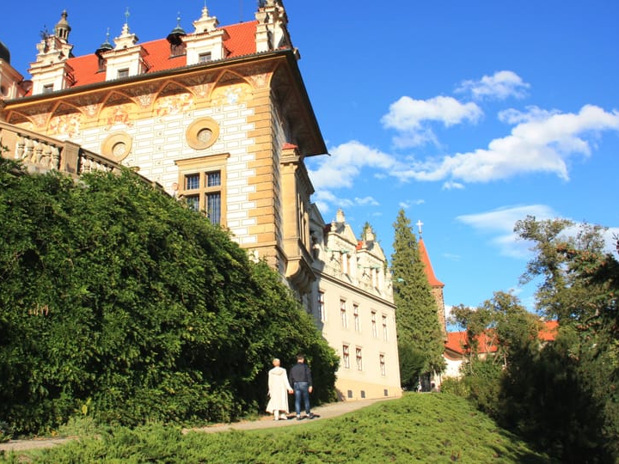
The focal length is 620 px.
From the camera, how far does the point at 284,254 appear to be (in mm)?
23187

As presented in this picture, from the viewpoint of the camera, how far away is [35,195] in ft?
36.7

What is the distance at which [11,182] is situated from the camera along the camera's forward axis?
37.2 ft

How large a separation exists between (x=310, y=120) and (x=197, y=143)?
638cm

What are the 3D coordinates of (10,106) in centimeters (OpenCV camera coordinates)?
(-1266, -531, 2538)

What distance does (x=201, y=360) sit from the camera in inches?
502

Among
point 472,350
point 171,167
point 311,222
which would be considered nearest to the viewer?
point 171,167

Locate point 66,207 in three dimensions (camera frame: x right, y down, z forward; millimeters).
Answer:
(-4711, -475, 11682)

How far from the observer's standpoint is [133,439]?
7923 mm

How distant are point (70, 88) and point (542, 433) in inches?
835

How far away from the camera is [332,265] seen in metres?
39.0

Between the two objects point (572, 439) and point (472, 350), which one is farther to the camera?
point (472, 350)

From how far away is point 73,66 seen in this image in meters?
30.6

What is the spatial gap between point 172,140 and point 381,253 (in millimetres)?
27474

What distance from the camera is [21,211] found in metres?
10.9

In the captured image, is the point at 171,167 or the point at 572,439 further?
the point at 171,167

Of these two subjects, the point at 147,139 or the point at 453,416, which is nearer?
the point at 453,416

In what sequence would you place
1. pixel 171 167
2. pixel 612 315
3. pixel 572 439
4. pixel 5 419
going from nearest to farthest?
1. pixel 5 419
2. pixel 612 315
3. pixel 572 439
4. pixel 171 167

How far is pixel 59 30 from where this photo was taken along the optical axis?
122 feet

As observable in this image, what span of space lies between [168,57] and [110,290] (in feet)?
62.2

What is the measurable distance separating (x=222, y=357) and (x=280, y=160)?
41.2 feet

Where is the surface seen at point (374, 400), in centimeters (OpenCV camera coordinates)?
(235, 614, 2254)

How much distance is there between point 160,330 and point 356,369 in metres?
29.4
